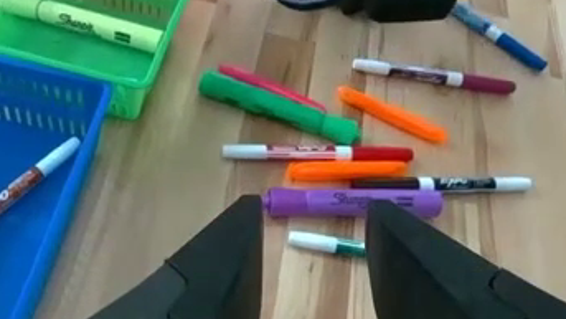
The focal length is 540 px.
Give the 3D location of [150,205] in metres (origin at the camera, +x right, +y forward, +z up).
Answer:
(-0.084, 0.343, -0.029)

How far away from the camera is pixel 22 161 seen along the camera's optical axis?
340 mm

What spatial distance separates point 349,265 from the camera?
0.35m

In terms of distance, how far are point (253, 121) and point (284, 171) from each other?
0.05m

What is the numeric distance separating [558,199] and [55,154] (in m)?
0.36

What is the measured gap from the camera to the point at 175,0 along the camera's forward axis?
39.4 centimetres

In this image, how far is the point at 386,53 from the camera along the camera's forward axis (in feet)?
1.48

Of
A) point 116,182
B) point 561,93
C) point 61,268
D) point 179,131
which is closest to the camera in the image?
point 61,268

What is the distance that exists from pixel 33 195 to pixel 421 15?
286mm

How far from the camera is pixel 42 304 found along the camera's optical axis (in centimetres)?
30.0

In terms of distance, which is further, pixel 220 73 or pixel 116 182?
pixel 220 73

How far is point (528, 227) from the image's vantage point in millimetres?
385

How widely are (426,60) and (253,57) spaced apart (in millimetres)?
150

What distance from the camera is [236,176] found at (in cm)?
36.4

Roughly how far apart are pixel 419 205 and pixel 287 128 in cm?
10.8

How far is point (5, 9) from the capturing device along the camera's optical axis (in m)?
0.39

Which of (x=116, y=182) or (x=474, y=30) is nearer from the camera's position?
(x=116, y=182)

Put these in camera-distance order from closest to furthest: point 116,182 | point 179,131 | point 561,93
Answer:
point 116,182, point 179,131, point 561,93

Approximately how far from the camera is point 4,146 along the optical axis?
343 mm

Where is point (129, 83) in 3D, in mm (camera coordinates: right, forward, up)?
(-91, 314, 45)

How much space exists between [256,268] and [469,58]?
42.6 cm

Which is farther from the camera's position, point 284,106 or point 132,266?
point 284,106

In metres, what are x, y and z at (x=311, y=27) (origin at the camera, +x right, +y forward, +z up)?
(0.024, 0.452, 0.113)
